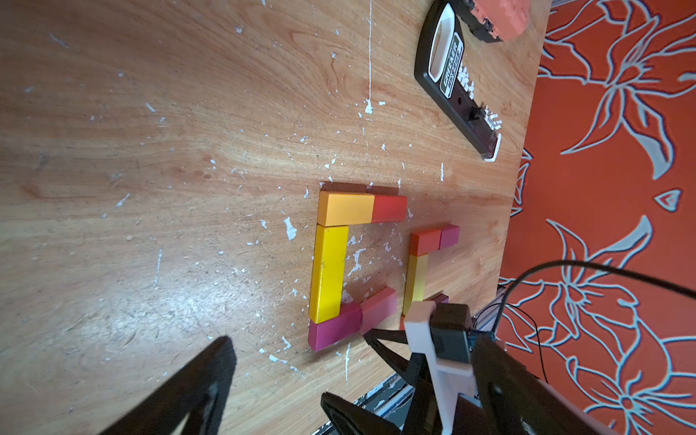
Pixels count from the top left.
finger-to-orange block @ (344, 208) gap: 14.9 centimetres
required lateral move for the red block @ (389, 208): right
fingertip advance needed to reach the red block @ (389, 208): 18.8 centimetres
